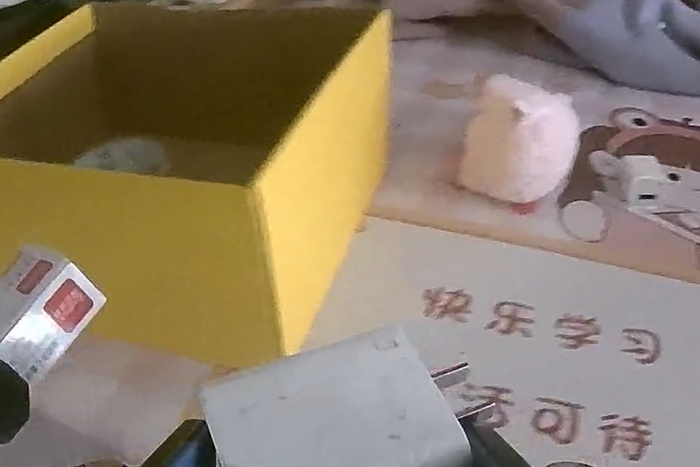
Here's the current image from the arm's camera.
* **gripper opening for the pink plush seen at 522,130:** 2.8 inches
